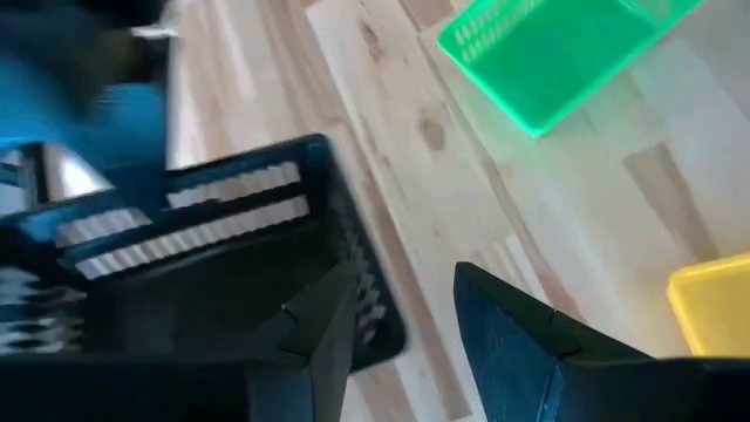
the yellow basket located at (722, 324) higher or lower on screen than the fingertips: lower
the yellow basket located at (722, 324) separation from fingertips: 26.3 centimetres
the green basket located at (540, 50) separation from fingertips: 28.8 centimetres
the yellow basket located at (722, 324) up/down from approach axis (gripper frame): down by 9.7 centimetres
